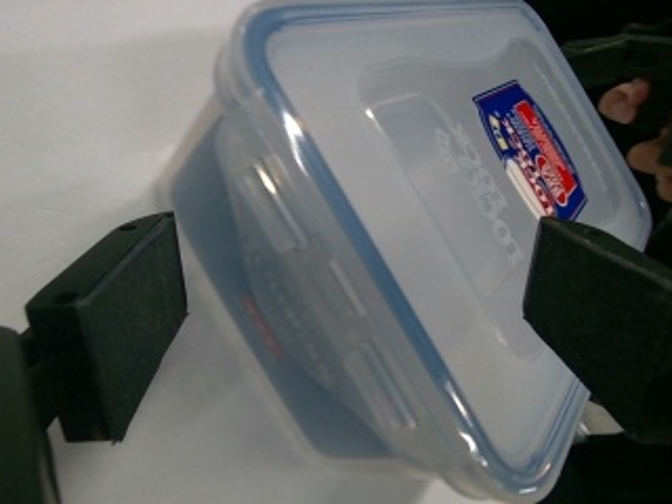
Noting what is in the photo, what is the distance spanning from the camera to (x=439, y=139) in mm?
121

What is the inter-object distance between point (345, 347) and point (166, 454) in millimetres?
59

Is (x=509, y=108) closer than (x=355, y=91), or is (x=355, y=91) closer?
(x=355, y=91)

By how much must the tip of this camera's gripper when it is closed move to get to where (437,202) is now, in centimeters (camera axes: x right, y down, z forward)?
(2.3, -0.8, 0.4)

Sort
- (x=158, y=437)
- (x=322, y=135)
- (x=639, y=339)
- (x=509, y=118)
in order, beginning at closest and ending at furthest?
(x=639, y=339), (x=322, y=135), (x=158, y=437), (x=509, y=118)

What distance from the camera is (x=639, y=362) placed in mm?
74

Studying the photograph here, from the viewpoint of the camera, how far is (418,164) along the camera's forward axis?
11.2cm

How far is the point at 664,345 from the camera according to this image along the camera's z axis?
0.070 metres

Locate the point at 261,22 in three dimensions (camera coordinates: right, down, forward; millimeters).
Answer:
(-15, -48, 94)

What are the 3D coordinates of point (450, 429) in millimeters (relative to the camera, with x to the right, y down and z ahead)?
(23, 36, 92)

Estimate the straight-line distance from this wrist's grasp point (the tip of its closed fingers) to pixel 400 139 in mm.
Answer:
26

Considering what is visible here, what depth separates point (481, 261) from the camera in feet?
0.374

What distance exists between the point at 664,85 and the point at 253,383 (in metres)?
0.272

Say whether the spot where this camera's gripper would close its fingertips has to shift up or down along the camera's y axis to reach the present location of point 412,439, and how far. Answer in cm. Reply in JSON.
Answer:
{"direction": "down", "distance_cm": 4.5}

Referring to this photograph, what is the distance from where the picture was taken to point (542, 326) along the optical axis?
96 mm

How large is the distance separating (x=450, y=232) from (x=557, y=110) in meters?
0.101

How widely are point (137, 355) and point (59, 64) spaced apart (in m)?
0.105

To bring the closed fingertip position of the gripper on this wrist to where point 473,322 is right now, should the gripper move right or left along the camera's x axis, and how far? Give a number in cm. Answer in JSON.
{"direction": "right", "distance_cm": 3.0}

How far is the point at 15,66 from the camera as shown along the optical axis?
12.8cm

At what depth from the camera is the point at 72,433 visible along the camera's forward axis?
7.1cm

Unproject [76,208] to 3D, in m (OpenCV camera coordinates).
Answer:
(-0.072, -0.012, 0.125)

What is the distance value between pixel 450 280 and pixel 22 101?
0.414ft

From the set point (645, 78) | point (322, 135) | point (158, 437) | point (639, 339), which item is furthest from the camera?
point (645, 78)

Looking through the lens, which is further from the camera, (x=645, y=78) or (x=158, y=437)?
(x=645, y=78)

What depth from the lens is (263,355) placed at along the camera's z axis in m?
0.137

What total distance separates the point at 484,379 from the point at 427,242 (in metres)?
0.033

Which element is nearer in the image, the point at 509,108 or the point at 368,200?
the point at 368,200
